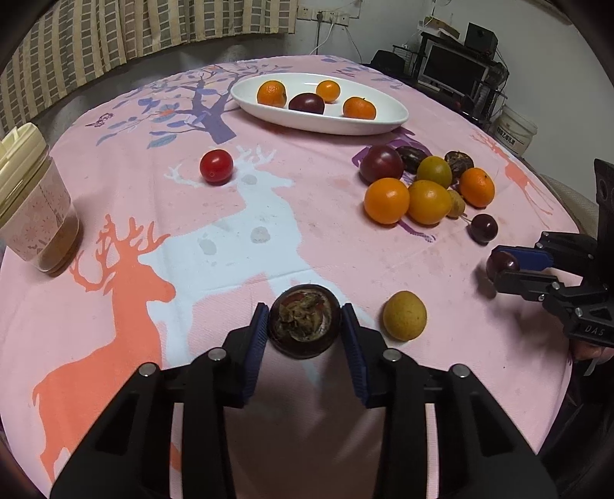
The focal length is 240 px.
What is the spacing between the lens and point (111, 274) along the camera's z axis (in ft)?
0.405

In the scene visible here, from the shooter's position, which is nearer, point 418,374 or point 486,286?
point 418,374

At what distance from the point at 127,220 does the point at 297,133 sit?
0.641 feet

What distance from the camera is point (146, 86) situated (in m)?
0.406

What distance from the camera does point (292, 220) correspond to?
169 mm

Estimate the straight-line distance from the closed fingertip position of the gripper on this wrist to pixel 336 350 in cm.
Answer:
2.8

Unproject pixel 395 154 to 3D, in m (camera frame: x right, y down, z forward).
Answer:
(0.081, -0.087, 0.185)

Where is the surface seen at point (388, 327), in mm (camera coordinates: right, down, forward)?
(46, 41, 118)

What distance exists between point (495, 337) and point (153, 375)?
0.204 meters

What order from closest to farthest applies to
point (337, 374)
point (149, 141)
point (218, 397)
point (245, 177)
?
point (218, 397), point (337, 374), point (245, 177), point (149, 141)

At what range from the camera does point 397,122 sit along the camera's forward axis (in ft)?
0.753

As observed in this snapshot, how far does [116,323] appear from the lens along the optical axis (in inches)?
4.20

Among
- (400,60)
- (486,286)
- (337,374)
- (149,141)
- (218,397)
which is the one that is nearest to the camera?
(218,397)

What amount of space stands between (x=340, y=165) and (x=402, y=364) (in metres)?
0.191

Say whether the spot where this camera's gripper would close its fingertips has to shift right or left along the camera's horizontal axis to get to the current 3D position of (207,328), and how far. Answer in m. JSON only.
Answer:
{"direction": "left", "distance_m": 0.052}

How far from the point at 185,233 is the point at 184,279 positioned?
0.037 m

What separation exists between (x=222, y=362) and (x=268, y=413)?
4.6 cm

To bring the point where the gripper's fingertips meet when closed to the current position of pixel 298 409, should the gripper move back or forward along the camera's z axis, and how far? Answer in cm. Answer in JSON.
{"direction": "back", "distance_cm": 3.3}

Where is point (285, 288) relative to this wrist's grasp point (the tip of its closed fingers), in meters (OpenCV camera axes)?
(-0.010, -0.014, 0.007)

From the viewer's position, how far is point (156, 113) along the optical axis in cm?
28.3

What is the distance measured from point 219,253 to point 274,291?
1.75 inches

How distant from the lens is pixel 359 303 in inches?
5.32

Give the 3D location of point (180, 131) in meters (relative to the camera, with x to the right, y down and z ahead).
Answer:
(-0.157, -0.154, 0.243)

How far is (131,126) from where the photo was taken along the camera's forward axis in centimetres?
26.0

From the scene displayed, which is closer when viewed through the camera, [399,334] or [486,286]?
[399,334]

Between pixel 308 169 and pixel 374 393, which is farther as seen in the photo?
pixel 308 169

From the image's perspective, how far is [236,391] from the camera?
0.065 metres
